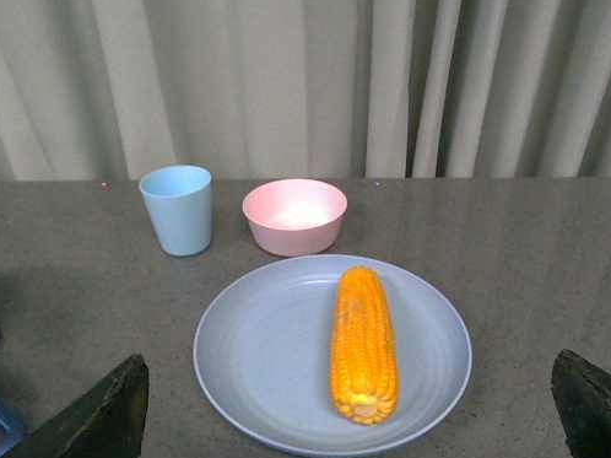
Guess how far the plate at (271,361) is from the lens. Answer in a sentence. The estimated depth of the plate at (271,361) from the camera is 40.1 centimetres.
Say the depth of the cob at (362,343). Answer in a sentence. The range from the camera to the cob at (362,343) is 35.8 centimetres.
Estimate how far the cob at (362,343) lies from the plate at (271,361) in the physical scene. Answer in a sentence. The 3D distance between the plate at (271,361) and the cob at (362,343) comes to 8.6 centimetres.
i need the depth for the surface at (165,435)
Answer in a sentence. In camera coordinates, the surface at (165,435) has a depth of 34.7 centimetres.
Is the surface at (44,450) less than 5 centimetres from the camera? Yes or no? No.
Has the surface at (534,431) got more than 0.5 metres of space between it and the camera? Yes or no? No.
